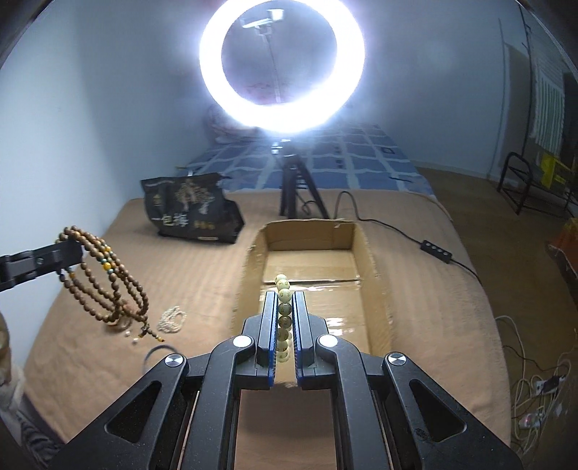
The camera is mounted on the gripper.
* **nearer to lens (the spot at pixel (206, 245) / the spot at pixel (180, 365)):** spot at pixel (180, 365)
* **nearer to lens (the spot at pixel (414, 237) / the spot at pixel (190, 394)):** spot at pixel (190, 394)
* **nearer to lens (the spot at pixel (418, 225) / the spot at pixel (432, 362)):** spot at pixel (432, 362)
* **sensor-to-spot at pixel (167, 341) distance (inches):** 11
